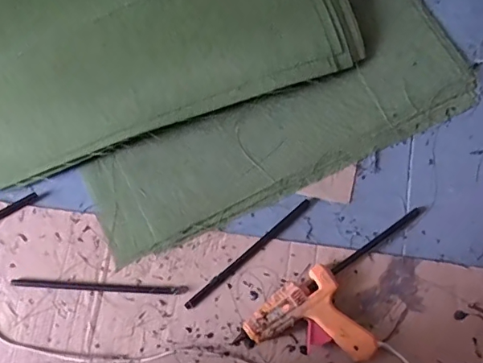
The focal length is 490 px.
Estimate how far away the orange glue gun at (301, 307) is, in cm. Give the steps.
Opposite edges: (310, 267), (370, 358)
True size: about 16.6 cm
Apparent size = sqrt((370 - 310)^2 + (358 - 267)^2) = 109 px
Distance from the camera = focal length * true size / apparent size = 490 * 16.6 / 109 = 74.6 cm
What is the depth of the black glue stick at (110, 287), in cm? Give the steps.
Opposite edges: (11, 282), (188, 291)
True size: about 28.3 cm
Apparent size = sqrt((188 - 11)^2 + (291 - 282)^2) = 177 px
Distance from the camera = focal length * true size / apparent size = 490 * 28.3 / 177 = 78.3 cm
